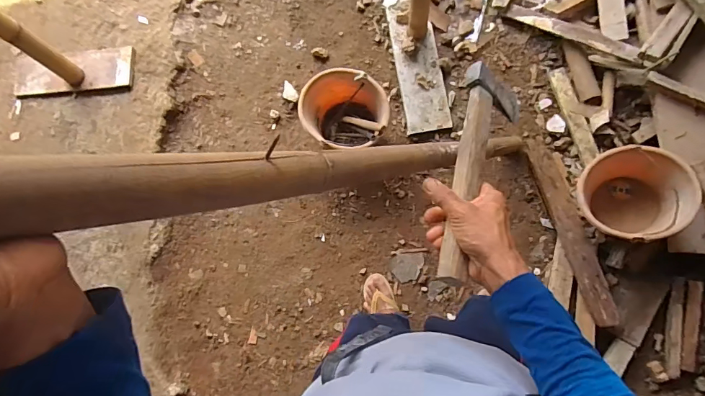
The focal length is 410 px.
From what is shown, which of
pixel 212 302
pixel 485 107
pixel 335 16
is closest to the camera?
pixel 485 107

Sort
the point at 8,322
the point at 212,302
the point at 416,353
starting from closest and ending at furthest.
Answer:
the point at 8,322, the point at 416,353, the point at 212,302

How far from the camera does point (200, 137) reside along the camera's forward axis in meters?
1.464

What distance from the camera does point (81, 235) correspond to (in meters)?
1.371

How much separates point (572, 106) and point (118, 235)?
5.233 ft

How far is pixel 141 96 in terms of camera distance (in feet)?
4.700

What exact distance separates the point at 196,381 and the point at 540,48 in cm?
163.3

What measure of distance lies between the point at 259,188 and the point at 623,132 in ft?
4.580

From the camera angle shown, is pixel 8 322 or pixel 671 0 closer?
pixel 8 322

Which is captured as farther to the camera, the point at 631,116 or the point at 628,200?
the point at 631,116

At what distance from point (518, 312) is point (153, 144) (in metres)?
1.351

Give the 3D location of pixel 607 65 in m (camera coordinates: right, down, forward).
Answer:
(0.869, -0.451, 1.386)

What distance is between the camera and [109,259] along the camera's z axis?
1377 millimetres

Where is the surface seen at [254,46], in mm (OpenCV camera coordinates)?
(-365, -567, 1518)

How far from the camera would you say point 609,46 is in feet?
4.275

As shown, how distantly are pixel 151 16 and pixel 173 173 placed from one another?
1.522 m

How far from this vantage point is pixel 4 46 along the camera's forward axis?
1.547 metres

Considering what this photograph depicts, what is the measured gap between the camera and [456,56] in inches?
56.87

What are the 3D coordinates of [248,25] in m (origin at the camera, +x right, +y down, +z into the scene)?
(-0.393, -0.651, 1.534)

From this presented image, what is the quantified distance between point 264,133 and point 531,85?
95.7 cm

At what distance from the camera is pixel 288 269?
4.544ft

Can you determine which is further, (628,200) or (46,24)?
(46,24)

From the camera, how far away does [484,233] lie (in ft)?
1.418
